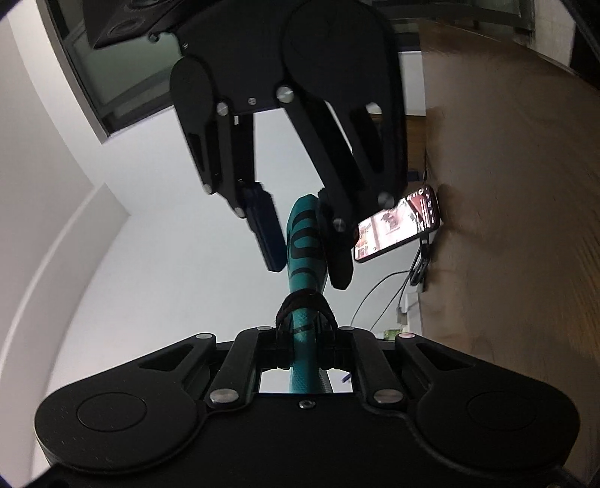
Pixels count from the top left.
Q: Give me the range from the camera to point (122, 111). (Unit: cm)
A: 111.7
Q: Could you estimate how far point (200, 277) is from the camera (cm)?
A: 99.6
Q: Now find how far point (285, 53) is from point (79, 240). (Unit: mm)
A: 1710
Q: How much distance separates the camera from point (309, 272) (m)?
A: 0.144
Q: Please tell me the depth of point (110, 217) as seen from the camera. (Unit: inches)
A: 54.6
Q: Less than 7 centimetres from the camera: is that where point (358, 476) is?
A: yes
